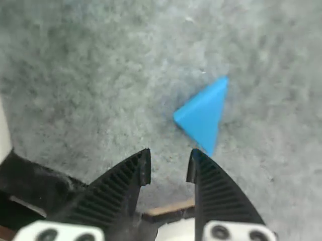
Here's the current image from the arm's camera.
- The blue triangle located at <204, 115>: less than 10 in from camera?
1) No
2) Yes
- 2
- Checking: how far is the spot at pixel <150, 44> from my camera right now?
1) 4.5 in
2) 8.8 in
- 1
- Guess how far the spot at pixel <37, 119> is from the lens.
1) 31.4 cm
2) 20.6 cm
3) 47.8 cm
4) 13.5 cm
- 4
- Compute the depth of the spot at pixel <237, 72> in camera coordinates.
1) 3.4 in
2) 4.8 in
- 2
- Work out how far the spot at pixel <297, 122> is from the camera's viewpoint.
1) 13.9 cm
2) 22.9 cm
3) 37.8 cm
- 1
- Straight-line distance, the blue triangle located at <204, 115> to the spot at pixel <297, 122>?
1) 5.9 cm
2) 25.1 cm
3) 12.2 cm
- 1
